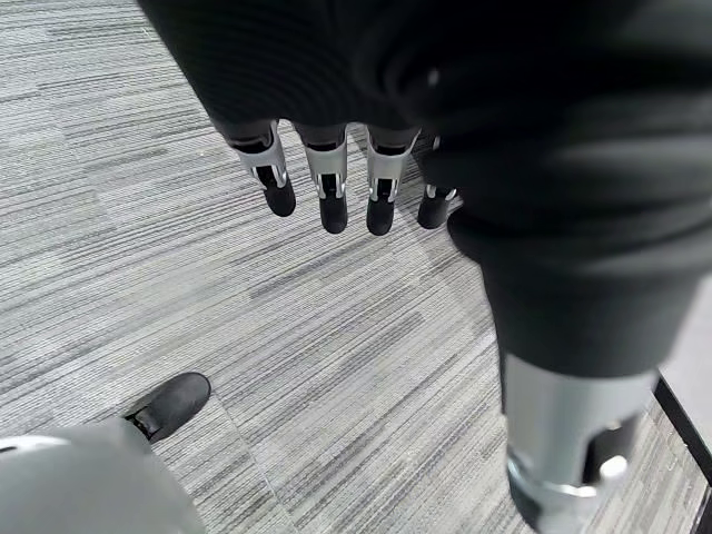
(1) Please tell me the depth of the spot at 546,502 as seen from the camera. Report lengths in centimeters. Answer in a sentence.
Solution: Measured from the camera, the spot at 546,502 is 7.5 centimetres away.
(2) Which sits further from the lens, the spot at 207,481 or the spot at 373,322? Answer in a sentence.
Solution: In terms of distance to the camera, between the spot at 373,322 and the spot at 207,481 the larger belongs to the spot at 373,322.
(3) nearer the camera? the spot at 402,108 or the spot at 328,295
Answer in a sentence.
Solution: For the spot at 402,108 versus the spot at 328,295, closer to the camera is the spot at 402,108.
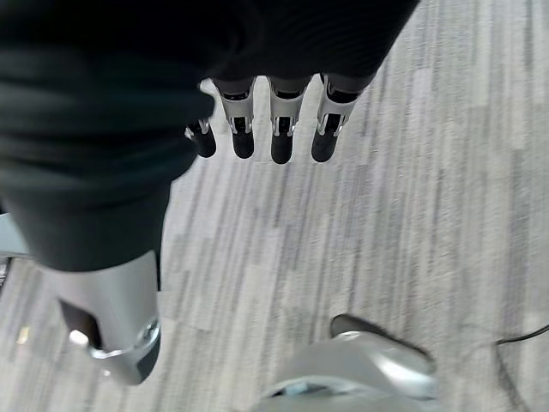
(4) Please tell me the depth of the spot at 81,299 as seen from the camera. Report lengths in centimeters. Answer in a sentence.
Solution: Measured from the camera, the spot at 81,299 is 6.4 centimetres away.
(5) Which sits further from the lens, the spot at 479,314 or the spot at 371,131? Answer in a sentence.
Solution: In terms of distance to the camera, between the spot at 371,131 and the spot at 479,314 the larger belongs to the spot at 371,131.
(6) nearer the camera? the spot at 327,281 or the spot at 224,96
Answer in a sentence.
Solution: For the spot at 327,281 versus the spot at 224,96, closer to the camera is the spot at 224,96.
